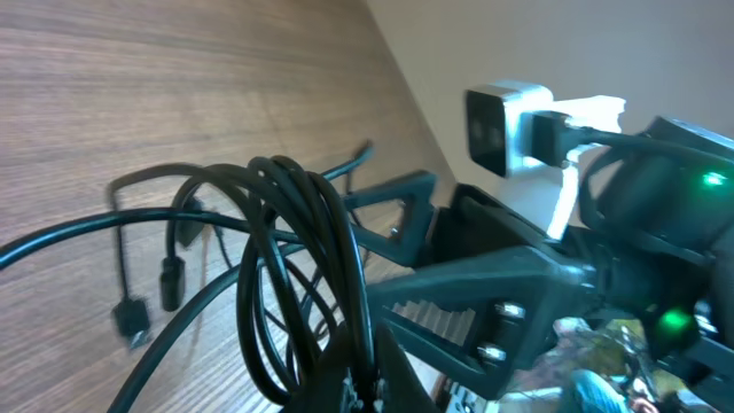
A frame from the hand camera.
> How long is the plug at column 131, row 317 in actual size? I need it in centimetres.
about 3.4 centimetres
